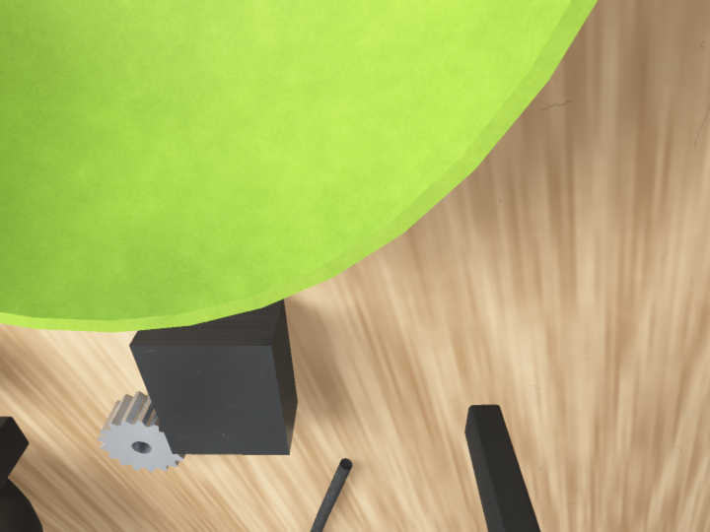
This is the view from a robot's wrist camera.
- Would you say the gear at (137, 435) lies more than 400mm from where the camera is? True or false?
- false
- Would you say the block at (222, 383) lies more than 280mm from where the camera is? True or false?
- false
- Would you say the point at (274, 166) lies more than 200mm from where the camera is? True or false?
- false
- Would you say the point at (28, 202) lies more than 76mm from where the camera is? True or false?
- true
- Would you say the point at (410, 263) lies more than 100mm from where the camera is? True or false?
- true
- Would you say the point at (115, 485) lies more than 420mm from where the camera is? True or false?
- false
